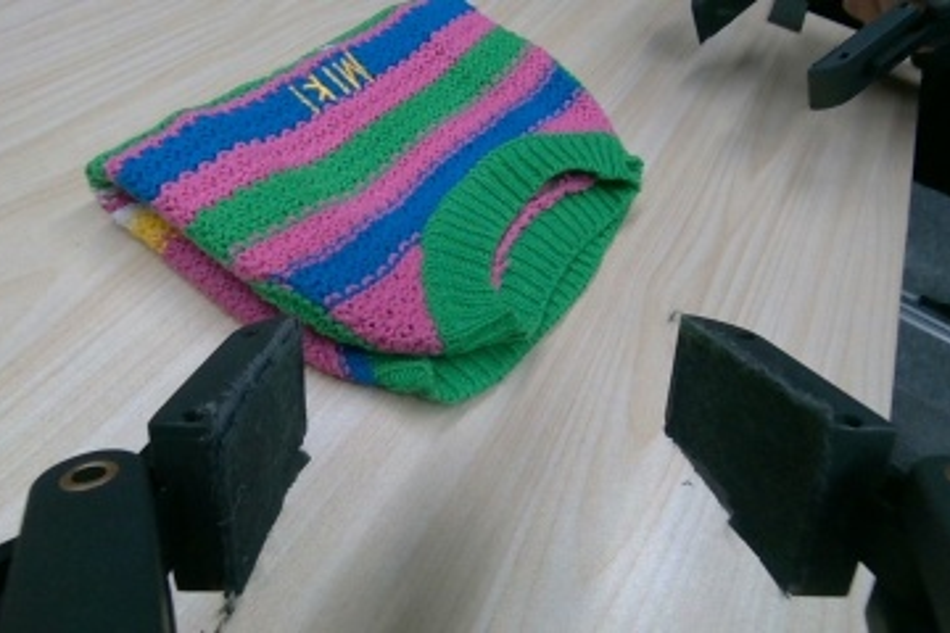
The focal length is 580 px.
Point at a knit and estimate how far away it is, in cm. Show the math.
Pixel: (386, 199)
Edges: (264, 79), (554, 324)
Apparent span = sqrt((554 - 264)^2 + (324 - 79)^2) = 380 px
Actual span: about 12.8 cm
Depth = focal length * actual span / apparent span = 580 * 12.8 / 380 = 19.5 cm
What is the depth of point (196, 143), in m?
0.169
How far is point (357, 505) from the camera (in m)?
0.142
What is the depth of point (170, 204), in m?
0.157
